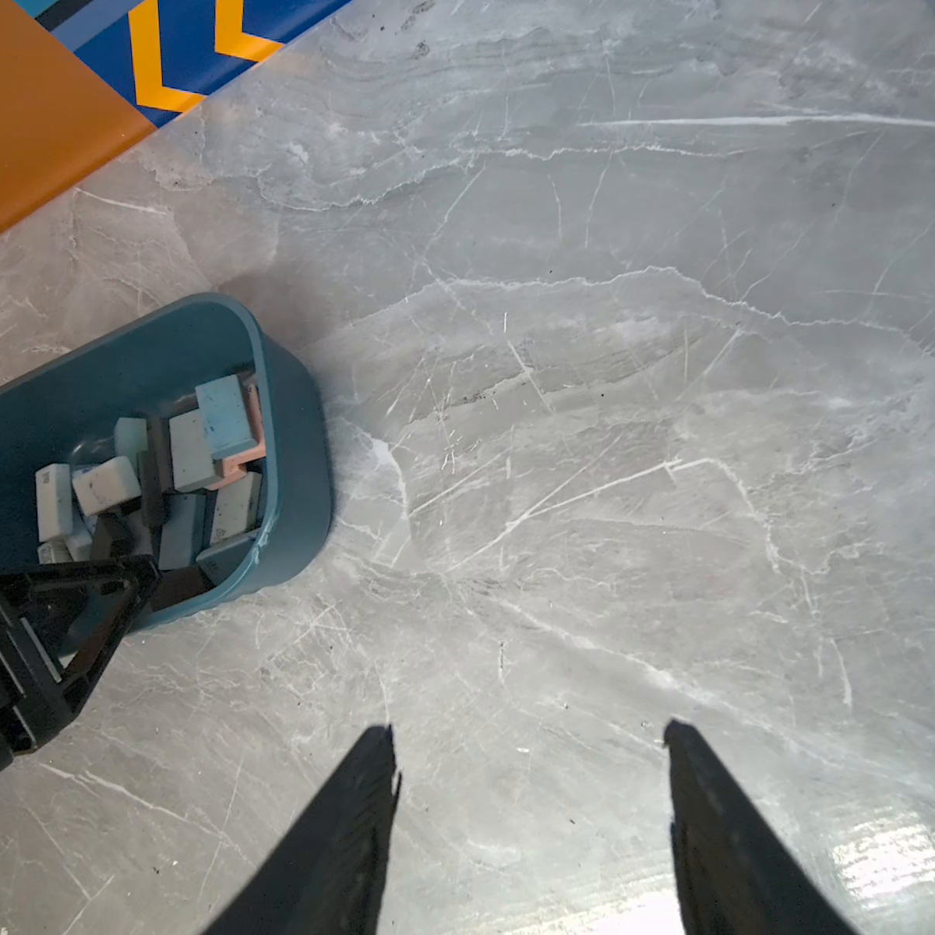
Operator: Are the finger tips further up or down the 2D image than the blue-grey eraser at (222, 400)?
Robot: Down
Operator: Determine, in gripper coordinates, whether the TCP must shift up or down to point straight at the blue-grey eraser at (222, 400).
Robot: Down
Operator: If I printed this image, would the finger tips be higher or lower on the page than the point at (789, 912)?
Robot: Higher
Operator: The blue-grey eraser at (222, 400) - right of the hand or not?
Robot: No
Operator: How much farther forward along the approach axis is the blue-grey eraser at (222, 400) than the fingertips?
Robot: 23.2 centimetres
